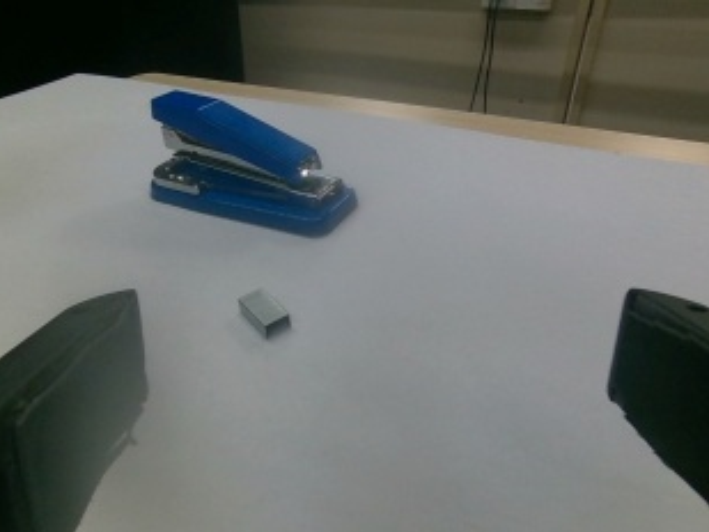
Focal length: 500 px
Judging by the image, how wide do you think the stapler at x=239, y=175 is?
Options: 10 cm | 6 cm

6 cm

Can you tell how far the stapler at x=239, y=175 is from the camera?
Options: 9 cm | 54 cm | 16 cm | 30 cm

30 cm

